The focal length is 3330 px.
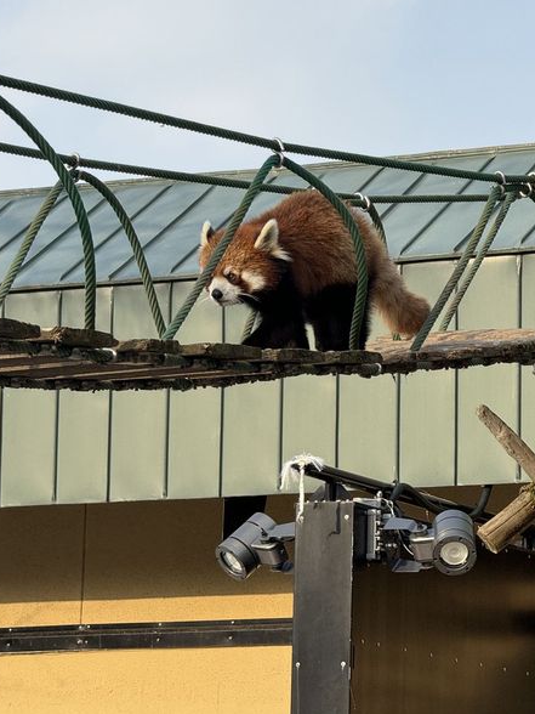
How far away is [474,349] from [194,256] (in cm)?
919

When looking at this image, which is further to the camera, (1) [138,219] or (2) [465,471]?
(1) [138,219]

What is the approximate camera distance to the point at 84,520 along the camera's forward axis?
21.6 m

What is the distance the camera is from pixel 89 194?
928 inches

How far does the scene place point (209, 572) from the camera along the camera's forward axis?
2085cm

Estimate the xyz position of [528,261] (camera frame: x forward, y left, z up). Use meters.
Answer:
(17.33, -1.36, 0.50)

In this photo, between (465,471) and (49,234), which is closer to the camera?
(465,471)

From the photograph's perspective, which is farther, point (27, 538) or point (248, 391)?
point (27, 538)

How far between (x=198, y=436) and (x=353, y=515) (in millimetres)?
3209

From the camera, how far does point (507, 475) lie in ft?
55.7

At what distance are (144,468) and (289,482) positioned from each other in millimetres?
889

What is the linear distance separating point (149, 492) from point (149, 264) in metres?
2.06

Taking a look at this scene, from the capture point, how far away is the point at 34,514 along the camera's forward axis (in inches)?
856

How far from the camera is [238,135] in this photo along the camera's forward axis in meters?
10.2

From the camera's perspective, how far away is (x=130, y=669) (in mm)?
20791

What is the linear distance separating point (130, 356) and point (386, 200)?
218 cm

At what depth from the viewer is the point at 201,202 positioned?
2243 cm

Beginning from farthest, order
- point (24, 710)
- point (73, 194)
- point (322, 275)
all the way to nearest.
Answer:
point (24, 710)
point (322, 275)
point (73, 194)

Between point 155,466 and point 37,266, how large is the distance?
238cm

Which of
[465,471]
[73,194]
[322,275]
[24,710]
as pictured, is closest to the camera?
[73,194]

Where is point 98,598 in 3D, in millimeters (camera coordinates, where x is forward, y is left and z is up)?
(21202, 1072, -1531)

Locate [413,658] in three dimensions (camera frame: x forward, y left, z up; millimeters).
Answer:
(16491, -721, -1492)

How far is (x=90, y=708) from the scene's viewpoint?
20798 millimetres
